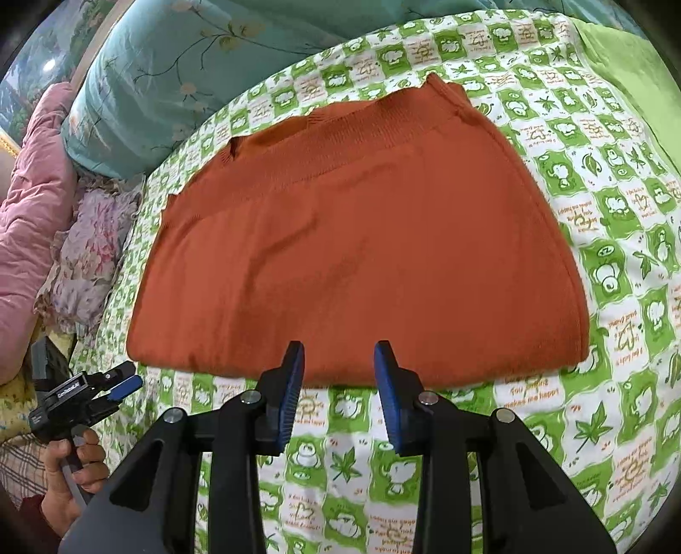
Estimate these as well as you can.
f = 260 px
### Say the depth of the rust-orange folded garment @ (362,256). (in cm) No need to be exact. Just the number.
20

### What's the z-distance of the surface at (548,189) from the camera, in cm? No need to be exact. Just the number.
15

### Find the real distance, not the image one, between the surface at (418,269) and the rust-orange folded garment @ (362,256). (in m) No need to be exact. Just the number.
0.05

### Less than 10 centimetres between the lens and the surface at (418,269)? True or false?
false

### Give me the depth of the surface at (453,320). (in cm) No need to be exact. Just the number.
15

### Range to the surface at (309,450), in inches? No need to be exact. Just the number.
7

